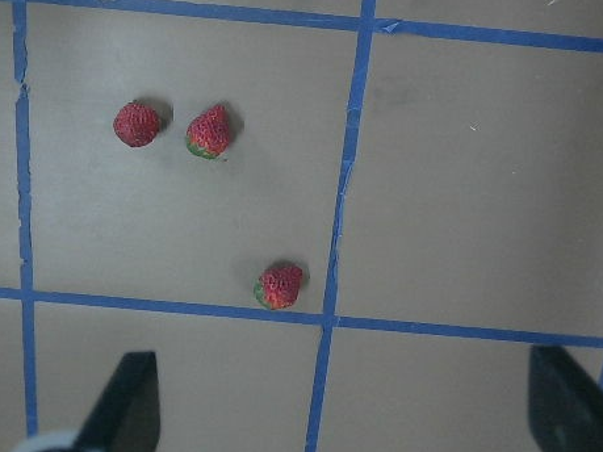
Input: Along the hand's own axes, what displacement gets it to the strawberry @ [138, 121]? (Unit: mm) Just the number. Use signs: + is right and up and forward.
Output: [-122, 46, 266]
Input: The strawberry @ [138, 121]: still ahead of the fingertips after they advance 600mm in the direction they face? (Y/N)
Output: N
